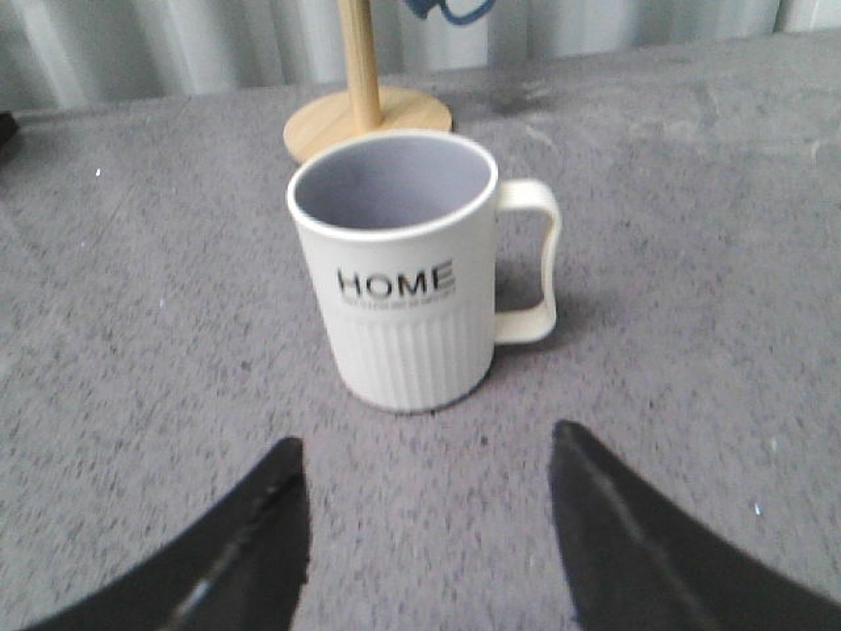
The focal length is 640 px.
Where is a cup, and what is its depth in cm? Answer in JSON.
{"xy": [396, 209], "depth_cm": 29.3}
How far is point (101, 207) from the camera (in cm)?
46.0
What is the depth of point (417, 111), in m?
0.506
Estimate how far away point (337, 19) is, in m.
0.570
